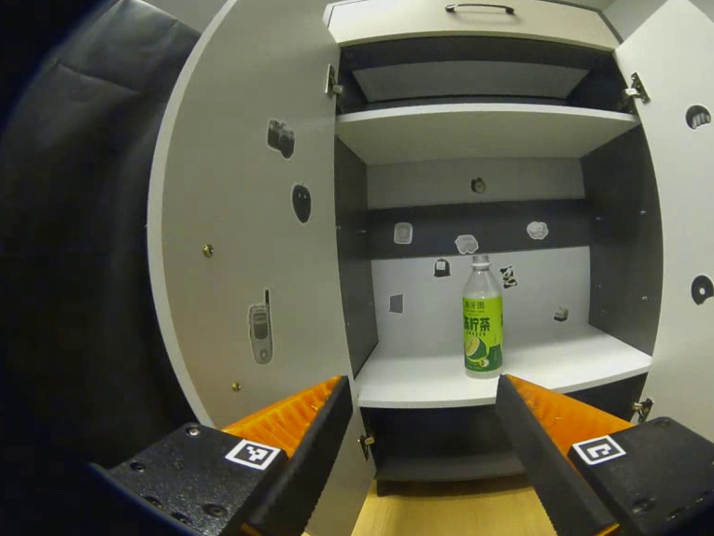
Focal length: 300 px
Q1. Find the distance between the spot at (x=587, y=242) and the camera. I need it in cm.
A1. About 50.3 centimeters

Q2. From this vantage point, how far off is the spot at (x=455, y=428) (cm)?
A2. About 50.9 centimeters

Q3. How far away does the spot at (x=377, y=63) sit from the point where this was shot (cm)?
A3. About 41.8 centimeters

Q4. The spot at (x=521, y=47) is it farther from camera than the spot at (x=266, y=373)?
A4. Yes

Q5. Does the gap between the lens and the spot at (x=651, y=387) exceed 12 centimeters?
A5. Yes

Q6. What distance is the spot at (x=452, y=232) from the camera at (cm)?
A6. About 58.3 centimeters

